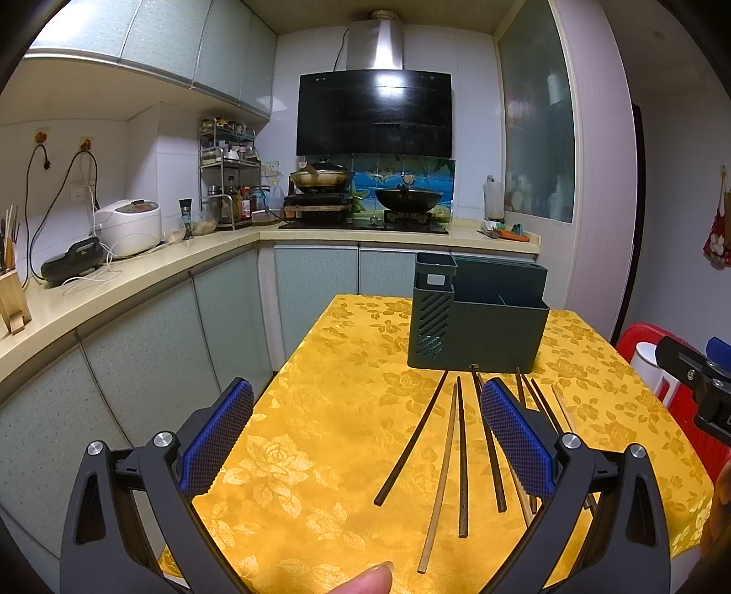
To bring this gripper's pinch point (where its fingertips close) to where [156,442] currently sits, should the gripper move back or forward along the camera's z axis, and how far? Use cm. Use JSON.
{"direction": "back", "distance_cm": 7.1}

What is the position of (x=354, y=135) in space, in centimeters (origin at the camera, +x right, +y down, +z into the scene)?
(-5.4, -90.1, 131.4)

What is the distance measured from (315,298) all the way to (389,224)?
1.592 ft

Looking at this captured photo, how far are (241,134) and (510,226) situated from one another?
156.6cm

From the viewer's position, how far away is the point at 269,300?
1.248 m

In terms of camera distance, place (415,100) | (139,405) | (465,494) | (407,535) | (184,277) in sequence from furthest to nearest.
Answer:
1. (415,100)
2. (184,277)
3. (139,405)
4. (465,494)
5. (407,535)

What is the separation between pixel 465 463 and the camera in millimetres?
247

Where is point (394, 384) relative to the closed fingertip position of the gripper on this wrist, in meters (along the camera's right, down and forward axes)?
(0.041, 0.080, 0.256)

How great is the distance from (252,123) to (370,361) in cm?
167.1

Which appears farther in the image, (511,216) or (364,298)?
(511,216)

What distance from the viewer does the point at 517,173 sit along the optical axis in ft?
3.968

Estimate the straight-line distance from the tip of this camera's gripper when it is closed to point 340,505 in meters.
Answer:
0.169

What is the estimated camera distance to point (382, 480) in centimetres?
23.7

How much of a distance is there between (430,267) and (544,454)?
0.318 m

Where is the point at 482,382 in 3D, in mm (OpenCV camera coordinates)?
(170, 114, 374)

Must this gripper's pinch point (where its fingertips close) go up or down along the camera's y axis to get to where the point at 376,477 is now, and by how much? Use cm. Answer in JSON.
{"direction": "down", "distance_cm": 13.7}

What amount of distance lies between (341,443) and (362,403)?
0.074 meters

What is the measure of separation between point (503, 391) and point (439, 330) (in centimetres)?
30.3

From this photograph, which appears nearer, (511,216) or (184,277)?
(184,277)

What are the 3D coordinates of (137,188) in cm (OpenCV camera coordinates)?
(-92.6, -46.9, 79.3)

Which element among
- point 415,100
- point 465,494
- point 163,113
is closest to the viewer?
point 465,494

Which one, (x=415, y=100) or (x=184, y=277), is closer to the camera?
(x=184, y=277)

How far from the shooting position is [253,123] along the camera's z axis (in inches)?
54.30

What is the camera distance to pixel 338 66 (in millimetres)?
1242

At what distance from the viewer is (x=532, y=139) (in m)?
0.974

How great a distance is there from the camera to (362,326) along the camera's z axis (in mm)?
560

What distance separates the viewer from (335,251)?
112.2 cm
